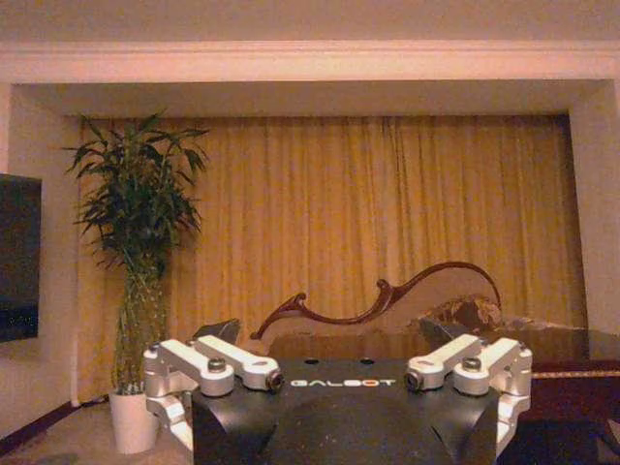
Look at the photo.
Camera distance of pixel <29, 285>? Roughly is fine.
About 2.2 meters.
pixel <121, 362> vs pixel <235, 207>, which is further away
Pixel <235, 207>.
Depth check: is pixel <282, 196> in front of pixel <313, 318> from the camera's point of view? Return a boolean.
False
What distance separates pixel <410, 41> from the camera? Roughly is fine.
About 2.4 meters.
Check whether the distance from the camera to pixel <131, 178> exceeds 4 meters. Return a boolean.
False
